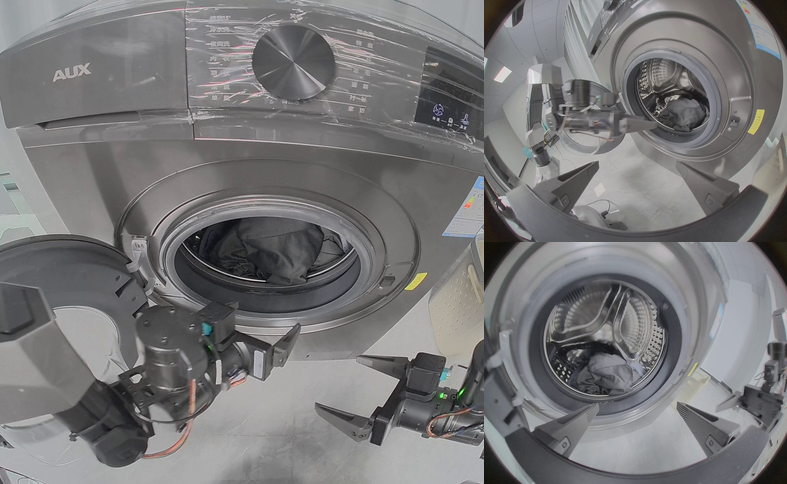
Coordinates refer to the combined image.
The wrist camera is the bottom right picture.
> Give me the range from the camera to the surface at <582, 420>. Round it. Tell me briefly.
6 centimetres from the camera.
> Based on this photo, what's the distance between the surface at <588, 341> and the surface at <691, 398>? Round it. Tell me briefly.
80 centimetres
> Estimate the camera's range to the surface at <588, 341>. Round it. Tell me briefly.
33 centimetres, roughly.
